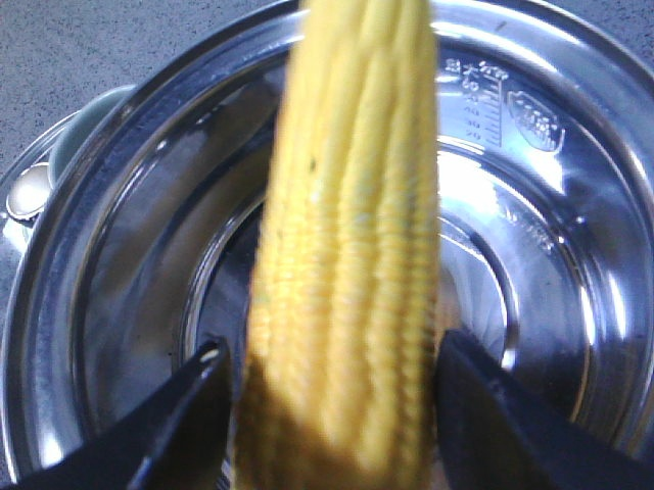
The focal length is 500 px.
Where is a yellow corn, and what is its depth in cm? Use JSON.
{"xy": [353, 235], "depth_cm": 10.8}
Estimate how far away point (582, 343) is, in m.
0.190
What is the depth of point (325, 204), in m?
0.110
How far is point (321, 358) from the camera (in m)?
0.101
